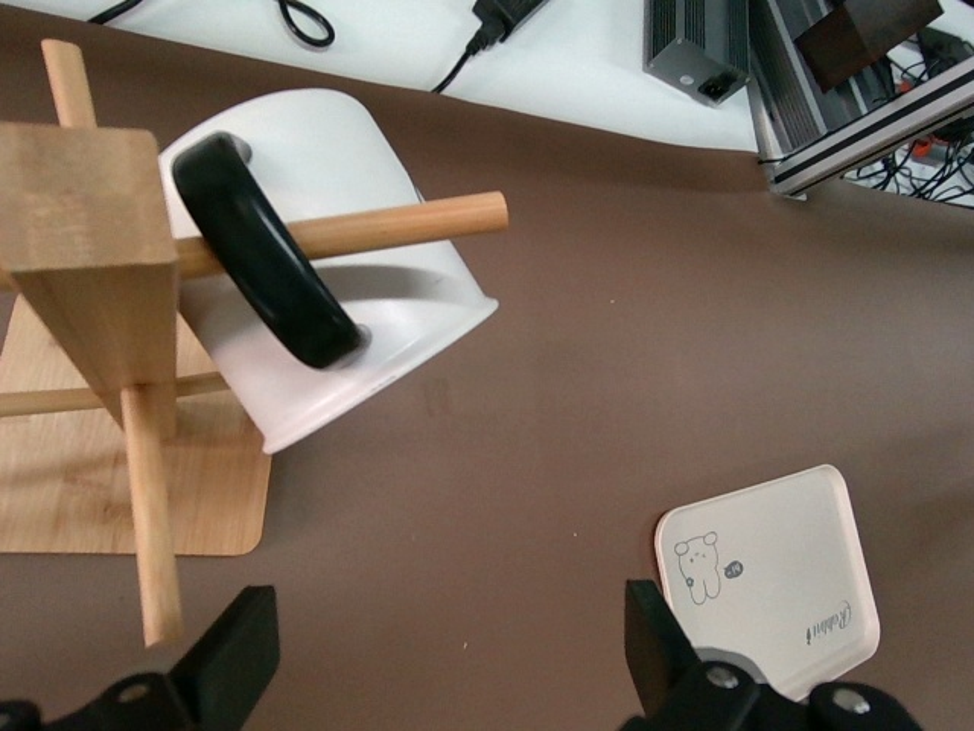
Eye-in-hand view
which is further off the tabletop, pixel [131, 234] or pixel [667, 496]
Pixel [131, 234].
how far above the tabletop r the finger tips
29.0 centimeters.
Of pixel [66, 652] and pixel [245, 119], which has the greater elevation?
Pixel [245, 119].
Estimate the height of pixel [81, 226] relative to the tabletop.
33.6 centimeters.
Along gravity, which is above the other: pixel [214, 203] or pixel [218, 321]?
Pixel [214, 203].
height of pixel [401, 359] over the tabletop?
29.7 centimeters.
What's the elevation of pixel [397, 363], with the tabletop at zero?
29.7 centimeters.
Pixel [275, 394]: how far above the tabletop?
28.3 centimeters.
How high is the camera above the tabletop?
44.9 centimeters.
